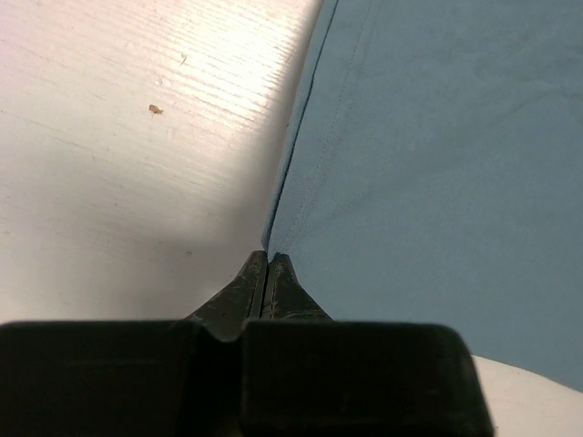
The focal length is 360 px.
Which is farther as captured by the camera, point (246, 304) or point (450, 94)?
point (450, 94)

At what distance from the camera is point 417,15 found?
19.0cm

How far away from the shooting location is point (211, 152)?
0.641 ft

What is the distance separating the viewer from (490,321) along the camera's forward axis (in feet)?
0.820

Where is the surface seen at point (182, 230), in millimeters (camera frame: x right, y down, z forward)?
(-57, 5, 201)

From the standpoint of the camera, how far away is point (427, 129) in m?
0.202

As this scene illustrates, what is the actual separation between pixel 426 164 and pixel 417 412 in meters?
0.199

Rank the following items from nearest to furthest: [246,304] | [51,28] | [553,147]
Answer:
[246,304] < [51,28] < [553,147]

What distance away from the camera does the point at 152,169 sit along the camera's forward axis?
19.1cm

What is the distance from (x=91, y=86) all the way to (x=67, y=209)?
0.064m

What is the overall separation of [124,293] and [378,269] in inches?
5.90

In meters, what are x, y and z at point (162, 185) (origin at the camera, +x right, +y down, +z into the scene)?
(-0.066, -0.020, 0.194)

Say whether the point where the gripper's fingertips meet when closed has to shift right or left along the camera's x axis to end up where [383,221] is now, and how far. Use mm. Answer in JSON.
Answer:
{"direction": "right", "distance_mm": 64}

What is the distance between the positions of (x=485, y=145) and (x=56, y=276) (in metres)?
0.256

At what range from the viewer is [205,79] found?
0.187 metres

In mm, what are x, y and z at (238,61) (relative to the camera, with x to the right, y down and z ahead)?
(-25, -85, 188)

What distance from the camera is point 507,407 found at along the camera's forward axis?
28.2 centimetres

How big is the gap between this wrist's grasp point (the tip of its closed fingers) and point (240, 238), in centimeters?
6.3

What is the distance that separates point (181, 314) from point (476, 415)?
20.1cm

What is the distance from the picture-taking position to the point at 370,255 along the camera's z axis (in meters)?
0.216

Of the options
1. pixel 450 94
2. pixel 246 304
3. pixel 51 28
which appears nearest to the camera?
pixel 246 304

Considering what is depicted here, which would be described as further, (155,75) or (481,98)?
(481,98)

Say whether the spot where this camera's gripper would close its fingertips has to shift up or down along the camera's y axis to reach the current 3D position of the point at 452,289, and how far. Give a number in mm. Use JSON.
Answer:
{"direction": "down", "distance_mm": 28}

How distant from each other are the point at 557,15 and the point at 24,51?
0.928ft

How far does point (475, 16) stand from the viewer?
0.638 feet

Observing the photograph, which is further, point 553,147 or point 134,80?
point 553,147

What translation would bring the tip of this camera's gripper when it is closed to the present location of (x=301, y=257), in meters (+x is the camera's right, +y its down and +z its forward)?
(0.015, 0.004, 0.058)
